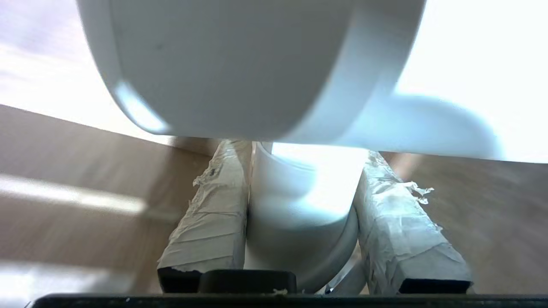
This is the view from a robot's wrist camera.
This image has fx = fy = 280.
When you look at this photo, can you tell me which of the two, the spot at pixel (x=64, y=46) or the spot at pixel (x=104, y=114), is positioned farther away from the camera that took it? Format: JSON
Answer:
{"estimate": "spot at pixel (x=104, y=114)"}
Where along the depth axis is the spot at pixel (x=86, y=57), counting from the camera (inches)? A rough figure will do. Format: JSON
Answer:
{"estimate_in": 11}
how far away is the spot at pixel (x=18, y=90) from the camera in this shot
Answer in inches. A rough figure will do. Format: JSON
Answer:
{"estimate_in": 12}
